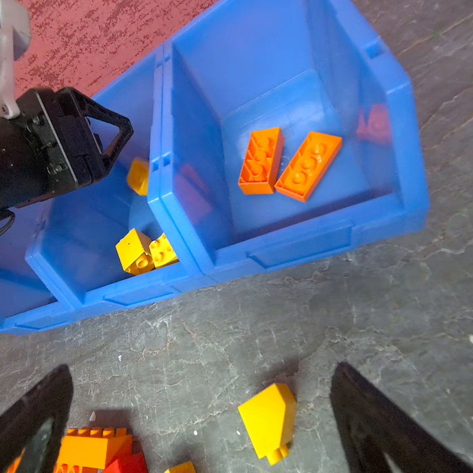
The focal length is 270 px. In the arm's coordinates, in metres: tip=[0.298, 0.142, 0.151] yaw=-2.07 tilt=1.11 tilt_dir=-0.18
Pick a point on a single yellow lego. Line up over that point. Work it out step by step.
Single yellow lego: at (269, 420)
Where the gripper would land: (299, 391)
Offset right in the picture ≈ -0.015 m
Offset up in the picture ≈ -0.015 m
Picture right, in the arm's axes = (cos(yaw), sin(yaw)) = (cos(-2.07), sin(-2.07)) = (-0.479, -0.878)
Picture up, in the arm's axes = (-sin(yaw), cos(yaw)) = (0.878, -0.479)
Move = offset right * picture right + offset up * picture up = -0.015 * (-0.479, -0.878) + (-0.015) * (0.878, -0.479) = (-0.006, 0.020) m
Target = tip + move = (0.298, 0.142) + (-0.006, 0.020) = (0.292, 0.162) m
Length of the move = sqrt((-0.006)^2 + 0.020^2) = 0.021 m
Lined up already (within 0.02 m)? 0.021 >= 0.02, so no
